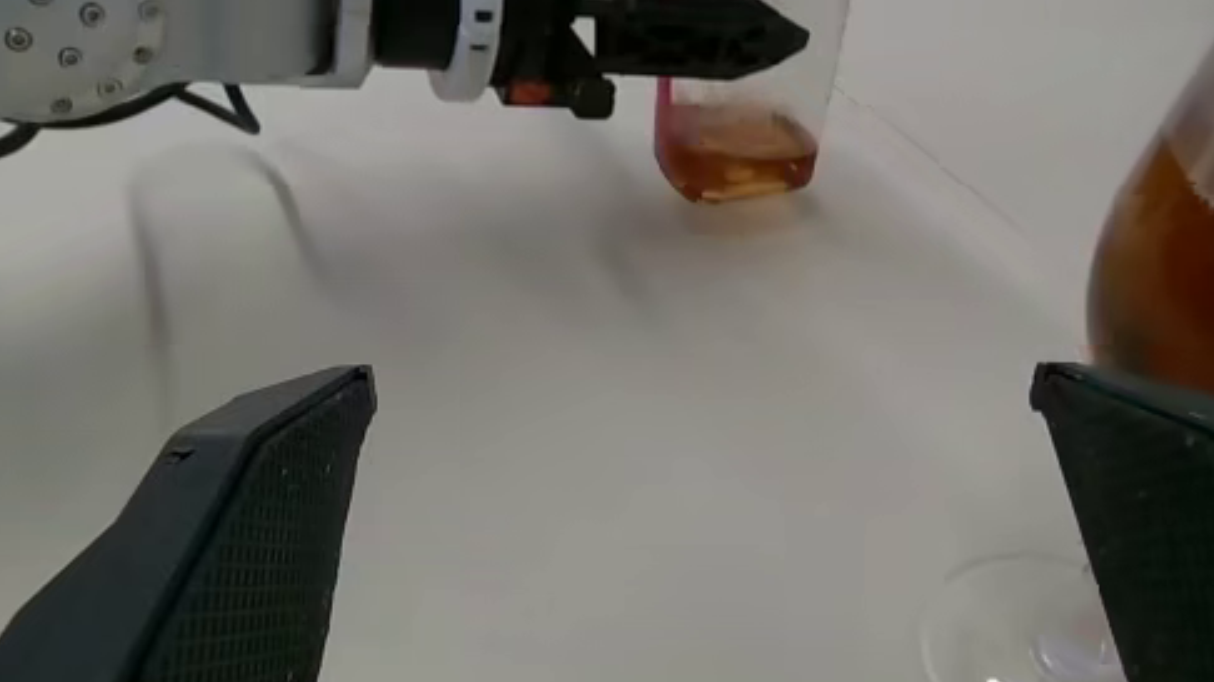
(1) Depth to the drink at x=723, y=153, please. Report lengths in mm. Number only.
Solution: 363
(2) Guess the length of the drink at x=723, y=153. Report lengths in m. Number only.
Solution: 0.061
